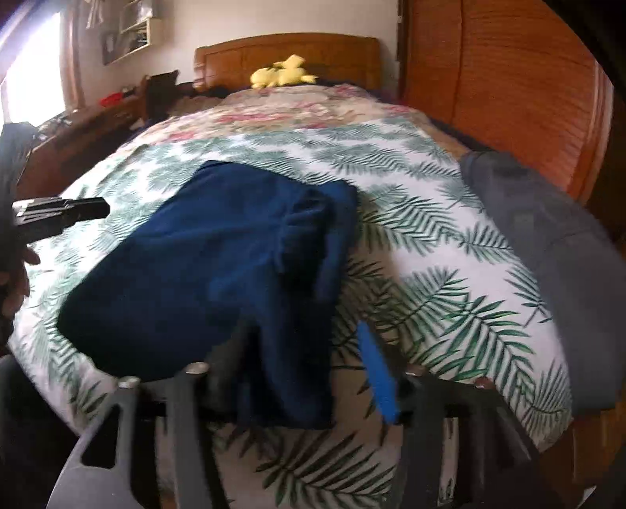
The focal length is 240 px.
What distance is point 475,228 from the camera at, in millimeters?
About 263 mm.
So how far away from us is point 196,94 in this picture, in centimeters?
About 136.5 cm.
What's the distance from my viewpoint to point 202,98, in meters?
About 1.302 m.
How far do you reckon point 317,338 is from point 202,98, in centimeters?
About 179.5 cm.
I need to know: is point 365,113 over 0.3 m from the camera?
Yep.
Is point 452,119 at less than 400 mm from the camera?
Nope.
